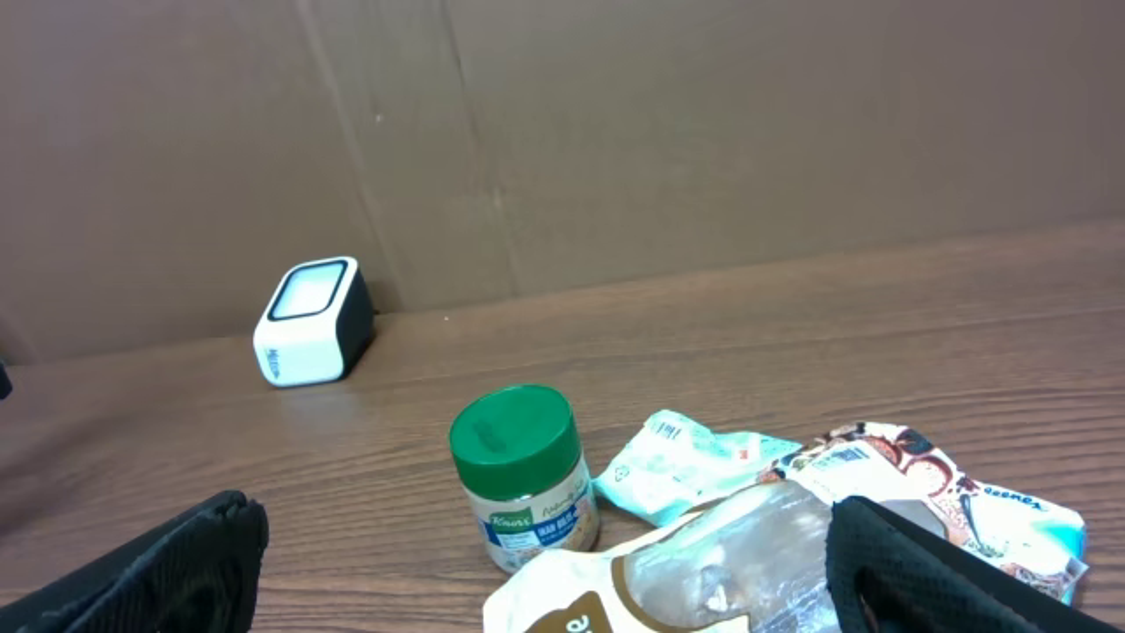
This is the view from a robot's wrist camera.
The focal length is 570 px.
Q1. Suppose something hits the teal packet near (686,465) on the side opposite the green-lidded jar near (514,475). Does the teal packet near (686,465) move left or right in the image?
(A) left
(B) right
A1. A

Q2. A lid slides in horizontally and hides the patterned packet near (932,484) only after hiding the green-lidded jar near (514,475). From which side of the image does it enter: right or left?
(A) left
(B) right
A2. A

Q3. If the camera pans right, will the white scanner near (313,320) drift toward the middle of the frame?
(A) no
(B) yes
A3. A

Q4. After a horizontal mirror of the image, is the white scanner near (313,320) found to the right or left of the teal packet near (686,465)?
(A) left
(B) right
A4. B

